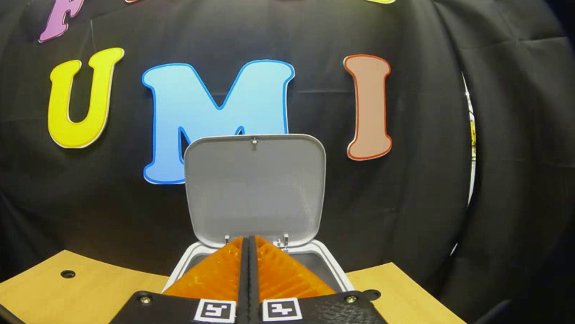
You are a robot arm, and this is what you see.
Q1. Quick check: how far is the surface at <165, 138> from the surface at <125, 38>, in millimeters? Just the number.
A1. 335

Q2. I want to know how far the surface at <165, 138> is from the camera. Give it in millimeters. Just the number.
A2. 416

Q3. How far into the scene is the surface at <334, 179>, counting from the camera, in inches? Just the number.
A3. 20.9

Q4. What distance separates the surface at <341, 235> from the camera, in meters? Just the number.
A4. 0.568

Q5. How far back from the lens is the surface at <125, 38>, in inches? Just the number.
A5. 15.0

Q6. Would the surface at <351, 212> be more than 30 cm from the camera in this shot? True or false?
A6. true

